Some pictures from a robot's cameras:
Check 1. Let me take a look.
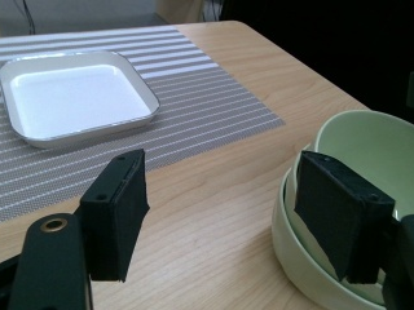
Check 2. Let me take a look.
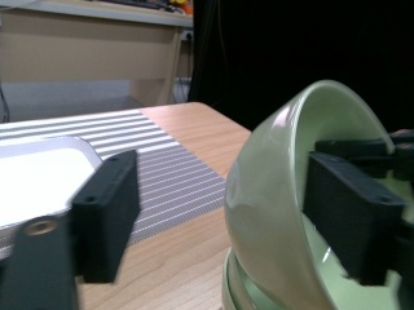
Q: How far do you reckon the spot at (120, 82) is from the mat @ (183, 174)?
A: ~2584 mm
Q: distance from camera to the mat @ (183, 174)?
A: ~401 mm
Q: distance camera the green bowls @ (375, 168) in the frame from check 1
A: ~222 mm
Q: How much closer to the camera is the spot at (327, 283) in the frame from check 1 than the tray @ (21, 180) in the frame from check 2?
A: 152 mm
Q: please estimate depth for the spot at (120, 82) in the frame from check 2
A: ~2736 mm
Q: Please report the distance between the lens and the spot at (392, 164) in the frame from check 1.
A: ~218 mm
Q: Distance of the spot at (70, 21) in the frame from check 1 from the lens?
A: ~1942 mm
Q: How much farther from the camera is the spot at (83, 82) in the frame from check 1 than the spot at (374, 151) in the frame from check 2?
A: 180 mm
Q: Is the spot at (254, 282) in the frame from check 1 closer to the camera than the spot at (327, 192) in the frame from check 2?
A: no
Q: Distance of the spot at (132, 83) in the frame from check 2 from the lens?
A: ~2443 mm
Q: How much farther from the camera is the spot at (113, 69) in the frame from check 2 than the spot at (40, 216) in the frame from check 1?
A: 1450 mm
